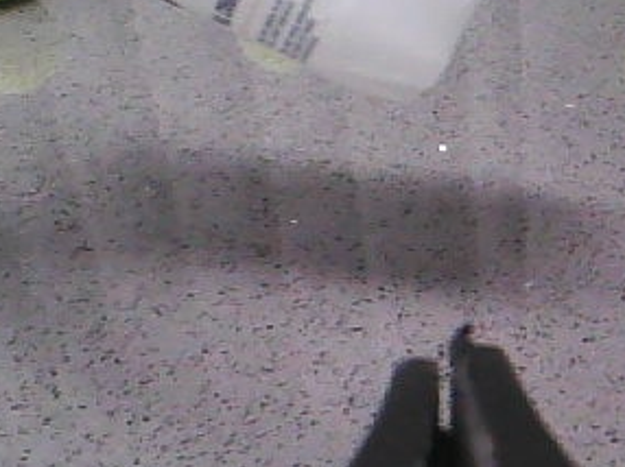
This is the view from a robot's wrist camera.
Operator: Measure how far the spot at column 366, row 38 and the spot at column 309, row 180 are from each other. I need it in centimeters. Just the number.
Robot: 17.1
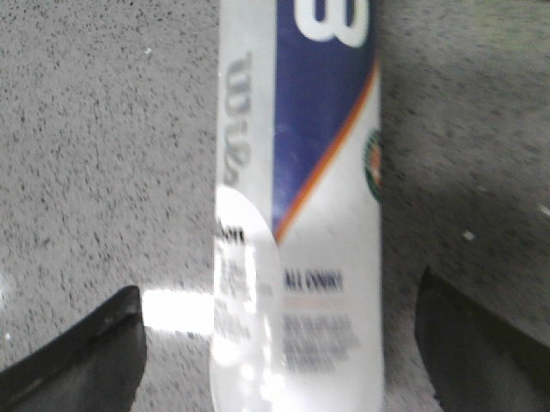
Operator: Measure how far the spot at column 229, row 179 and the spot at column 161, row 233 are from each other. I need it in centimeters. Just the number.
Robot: 12.3
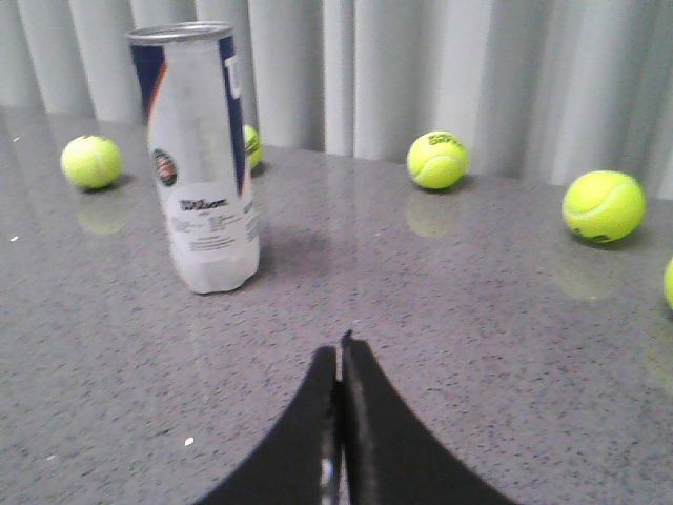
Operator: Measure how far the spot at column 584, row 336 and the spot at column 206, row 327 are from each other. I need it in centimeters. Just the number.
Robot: 28.6
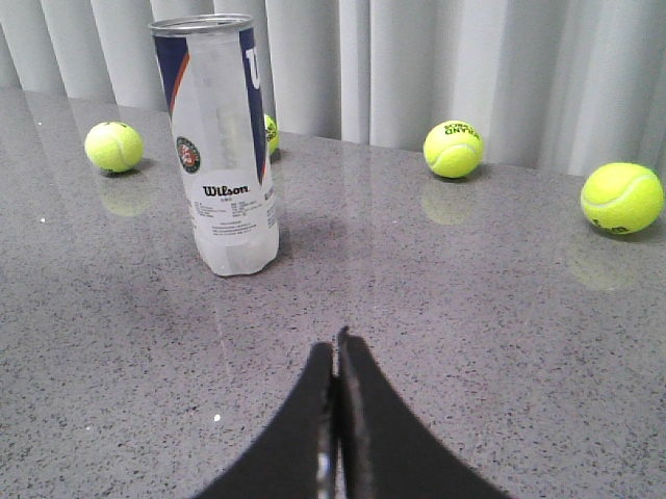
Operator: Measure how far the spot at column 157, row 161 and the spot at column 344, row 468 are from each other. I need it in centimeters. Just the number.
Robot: 69.1
